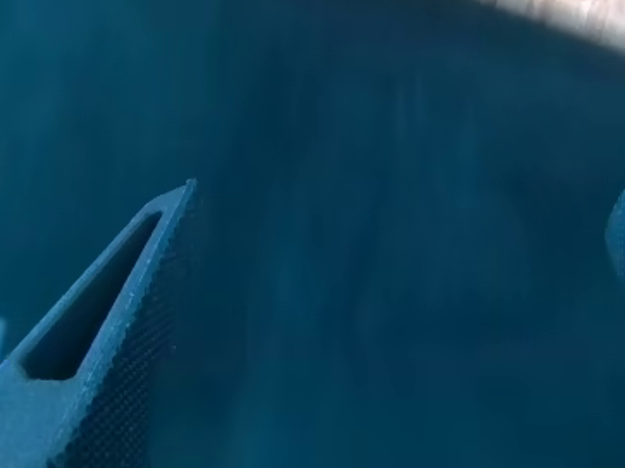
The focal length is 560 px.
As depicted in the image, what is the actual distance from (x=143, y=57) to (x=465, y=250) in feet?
0.664

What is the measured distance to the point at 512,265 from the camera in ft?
0.960

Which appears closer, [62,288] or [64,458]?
[64,458]

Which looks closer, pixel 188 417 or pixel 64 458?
pixel 64 458

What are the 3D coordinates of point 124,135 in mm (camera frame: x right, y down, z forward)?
(-100, -53, 309)

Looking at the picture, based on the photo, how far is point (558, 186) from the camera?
11.55 inches

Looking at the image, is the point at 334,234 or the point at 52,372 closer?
the point at 52,372

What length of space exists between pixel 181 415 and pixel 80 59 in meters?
0.198

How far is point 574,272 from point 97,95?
274 mm

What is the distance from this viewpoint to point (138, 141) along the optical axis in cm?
30.8

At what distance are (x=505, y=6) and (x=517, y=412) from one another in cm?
22.2

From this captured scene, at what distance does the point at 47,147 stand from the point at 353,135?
0.536 feet

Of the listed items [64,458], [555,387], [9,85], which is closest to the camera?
[64,458]

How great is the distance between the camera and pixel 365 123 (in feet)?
0.991

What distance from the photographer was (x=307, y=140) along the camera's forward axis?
0.303 metres

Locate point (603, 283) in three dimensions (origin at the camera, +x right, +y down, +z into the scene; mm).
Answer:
(158, 27, 289)

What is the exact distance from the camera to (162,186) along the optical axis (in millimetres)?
306

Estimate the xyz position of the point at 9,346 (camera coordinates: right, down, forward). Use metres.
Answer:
(-0.157, 0.059, 0.305)

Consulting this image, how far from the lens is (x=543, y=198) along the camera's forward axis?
0.963 ft

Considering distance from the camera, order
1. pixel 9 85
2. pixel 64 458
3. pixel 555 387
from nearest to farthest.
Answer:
1. pixel 64 458
2. pixel 555 387
3. pixel 9 85

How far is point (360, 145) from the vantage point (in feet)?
0.989

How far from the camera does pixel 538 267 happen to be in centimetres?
29.2

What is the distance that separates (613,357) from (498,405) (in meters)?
0.068
